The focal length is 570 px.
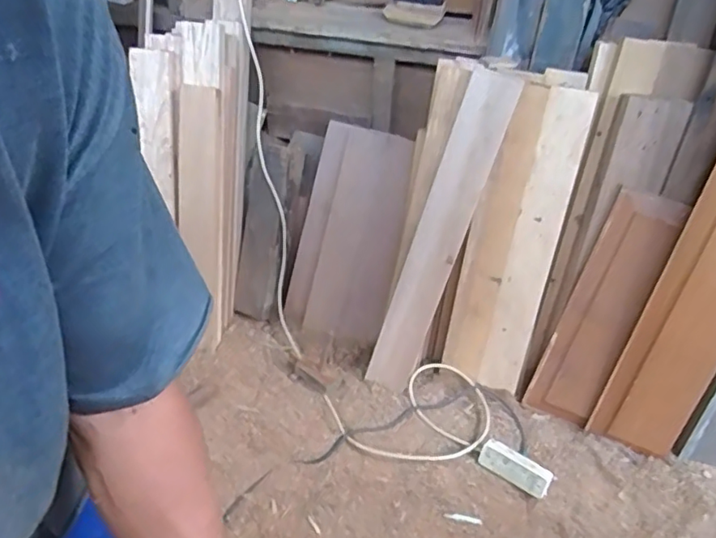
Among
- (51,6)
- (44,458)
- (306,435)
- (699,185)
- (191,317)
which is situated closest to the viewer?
(51,6)

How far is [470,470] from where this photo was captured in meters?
1.318

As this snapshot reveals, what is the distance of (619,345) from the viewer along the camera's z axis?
135.9 centimetres

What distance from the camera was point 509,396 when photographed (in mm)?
1469

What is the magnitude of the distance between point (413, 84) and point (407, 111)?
0.247 feet

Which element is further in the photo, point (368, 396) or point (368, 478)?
point (368, 396)

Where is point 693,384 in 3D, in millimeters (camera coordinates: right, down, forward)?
(768, 264, 1315)

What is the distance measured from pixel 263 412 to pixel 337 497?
0.906 ft

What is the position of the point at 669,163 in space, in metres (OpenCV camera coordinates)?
(0.631, -0.214, 1.165)

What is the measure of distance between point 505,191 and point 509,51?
309 mm

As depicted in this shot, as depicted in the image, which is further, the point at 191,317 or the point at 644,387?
the point at 644,387

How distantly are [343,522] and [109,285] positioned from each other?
1.041 m

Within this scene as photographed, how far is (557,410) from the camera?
56.68 inches

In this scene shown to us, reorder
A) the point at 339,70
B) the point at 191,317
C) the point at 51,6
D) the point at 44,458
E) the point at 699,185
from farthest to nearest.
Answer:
1. the point at 339,70
2. the point at 699,185
3. the point at 191,317
4. the point at 44,458
5. the point at 51,6

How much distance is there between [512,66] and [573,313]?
58.8cm

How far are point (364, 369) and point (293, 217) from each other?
1.523ft

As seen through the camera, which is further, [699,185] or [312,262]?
[312,262]

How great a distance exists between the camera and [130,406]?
0.381 m

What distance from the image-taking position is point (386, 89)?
1495 millimetres

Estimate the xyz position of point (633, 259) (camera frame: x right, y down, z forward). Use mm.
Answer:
(607, -21, 1265)

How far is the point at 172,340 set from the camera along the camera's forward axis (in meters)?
0.399

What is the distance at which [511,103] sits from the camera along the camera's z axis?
3.737ft

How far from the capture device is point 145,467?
0.390 m
